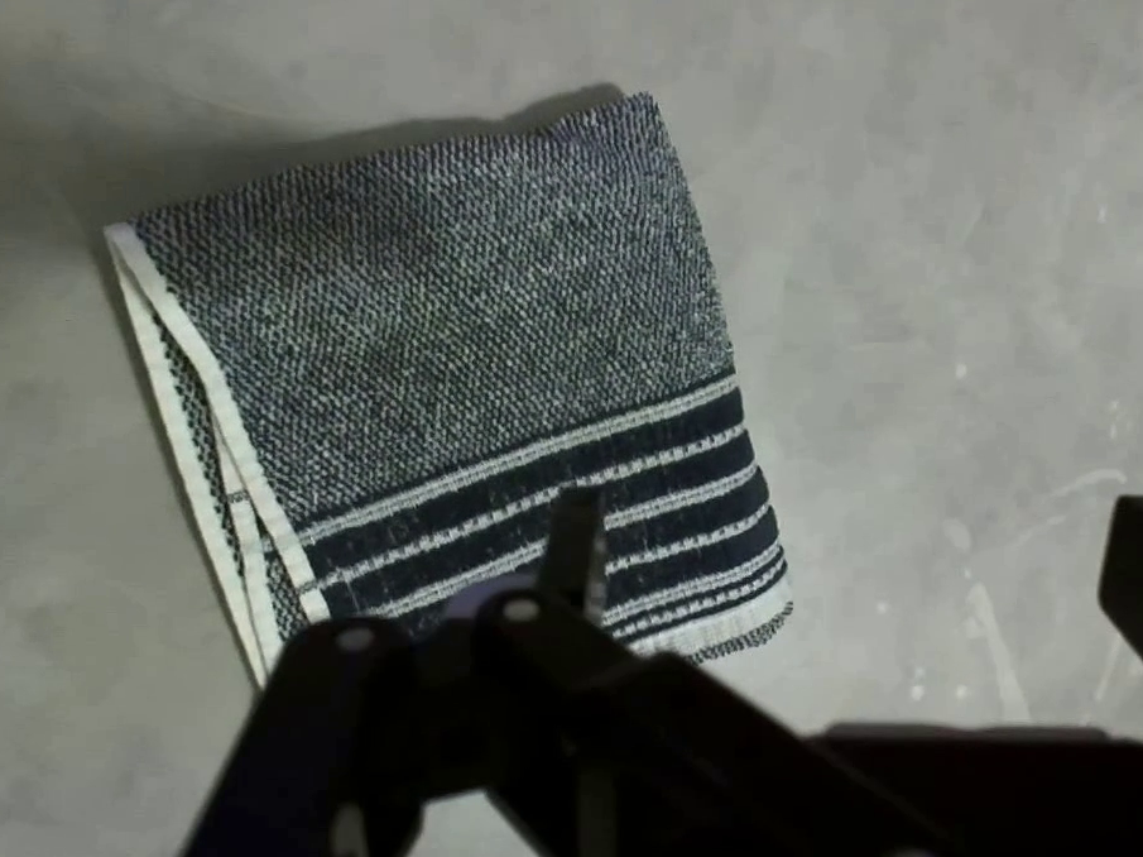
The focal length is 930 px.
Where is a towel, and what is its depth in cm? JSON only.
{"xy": [431, 320], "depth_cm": 36.4}
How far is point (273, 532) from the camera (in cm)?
35.3
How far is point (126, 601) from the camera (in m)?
0.35
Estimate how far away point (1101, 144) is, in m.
0.51
